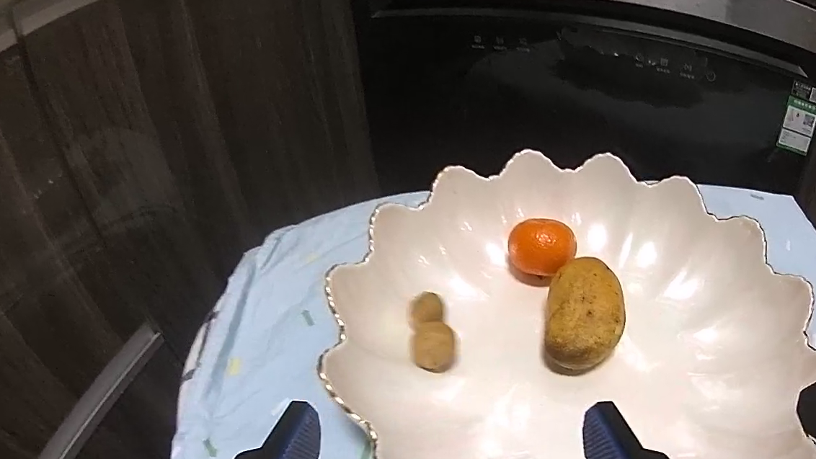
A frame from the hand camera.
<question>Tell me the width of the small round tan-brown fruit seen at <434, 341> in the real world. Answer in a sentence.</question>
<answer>The real-world width of the small round tan-brown fruit seen at <434, 341> is close to 2.5 cm.</answer>
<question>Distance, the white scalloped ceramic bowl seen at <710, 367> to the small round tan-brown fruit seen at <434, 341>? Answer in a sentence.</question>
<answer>The 3D distance between the white scalloped ceramic bowl seen at <710, 367> and the small round tan-brown fruit seen at <434, 341> comes to 17.5 cm.</answer>
